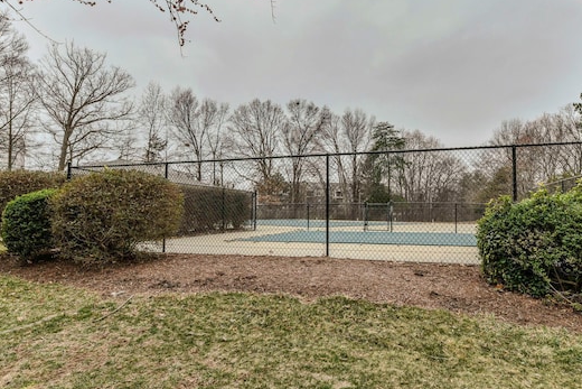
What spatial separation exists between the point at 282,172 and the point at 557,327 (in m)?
16.7

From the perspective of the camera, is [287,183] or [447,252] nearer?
[447,252]

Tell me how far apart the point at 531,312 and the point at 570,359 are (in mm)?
801

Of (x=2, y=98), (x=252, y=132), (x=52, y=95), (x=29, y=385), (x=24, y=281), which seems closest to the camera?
(x=29, y=385)

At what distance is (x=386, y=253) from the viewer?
20.0 feet

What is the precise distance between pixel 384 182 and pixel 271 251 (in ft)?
48.9

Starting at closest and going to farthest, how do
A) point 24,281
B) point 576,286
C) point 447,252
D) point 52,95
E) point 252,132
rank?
point 576,286
point 24,281
point 447,252
point 52,95
point 252,132

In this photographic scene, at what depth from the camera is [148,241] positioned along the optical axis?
545 centimetres

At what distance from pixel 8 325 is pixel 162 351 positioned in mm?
1768

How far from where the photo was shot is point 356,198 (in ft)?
67.1

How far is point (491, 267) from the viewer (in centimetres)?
340

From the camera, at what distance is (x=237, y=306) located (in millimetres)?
3196

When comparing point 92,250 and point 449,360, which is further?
point 92,250

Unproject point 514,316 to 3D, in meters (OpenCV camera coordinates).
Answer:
(2.02, 1.10, 2.69)

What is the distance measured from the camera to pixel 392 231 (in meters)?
11.8

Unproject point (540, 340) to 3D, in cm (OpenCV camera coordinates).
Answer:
(193, 112, 229)

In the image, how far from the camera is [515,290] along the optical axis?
3182 mm

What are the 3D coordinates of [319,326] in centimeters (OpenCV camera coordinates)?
(25, 112, 267)

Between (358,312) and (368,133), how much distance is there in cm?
2808

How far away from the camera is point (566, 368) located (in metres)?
1.93

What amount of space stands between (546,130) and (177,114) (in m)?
29.3

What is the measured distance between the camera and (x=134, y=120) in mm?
23837

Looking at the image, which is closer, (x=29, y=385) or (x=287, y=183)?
(x=29, y=385)
